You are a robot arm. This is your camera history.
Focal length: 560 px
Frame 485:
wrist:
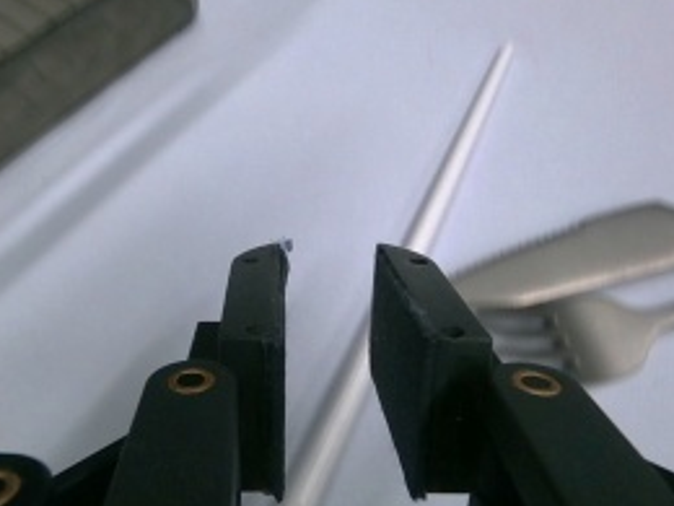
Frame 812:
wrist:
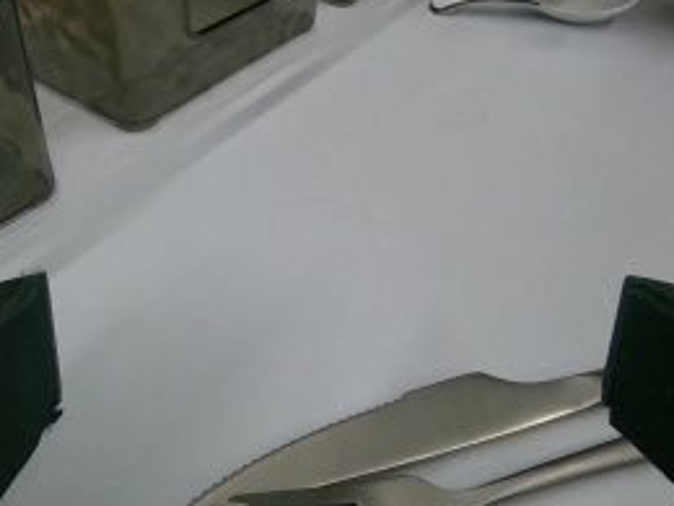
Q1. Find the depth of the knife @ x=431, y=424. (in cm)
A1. 16.8 centimeters

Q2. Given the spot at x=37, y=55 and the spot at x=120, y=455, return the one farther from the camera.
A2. the spot at x=37, y=55

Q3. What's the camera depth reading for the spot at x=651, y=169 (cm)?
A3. 28.3 centimeters

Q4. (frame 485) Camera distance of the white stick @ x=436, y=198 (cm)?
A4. 17.7 centimeters

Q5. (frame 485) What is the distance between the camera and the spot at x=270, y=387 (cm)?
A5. 7.0 centimeters

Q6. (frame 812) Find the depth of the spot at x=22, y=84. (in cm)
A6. 17.1 centimeters

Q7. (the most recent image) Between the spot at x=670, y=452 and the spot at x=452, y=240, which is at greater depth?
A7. the spot at x=452, y=240

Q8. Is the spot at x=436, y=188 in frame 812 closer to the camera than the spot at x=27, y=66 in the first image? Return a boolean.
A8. false

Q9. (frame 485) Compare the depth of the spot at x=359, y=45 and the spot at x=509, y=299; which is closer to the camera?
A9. the spot at x=509, y=299

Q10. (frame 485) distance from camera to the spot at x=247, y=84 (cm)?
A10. 19.0 centimeters

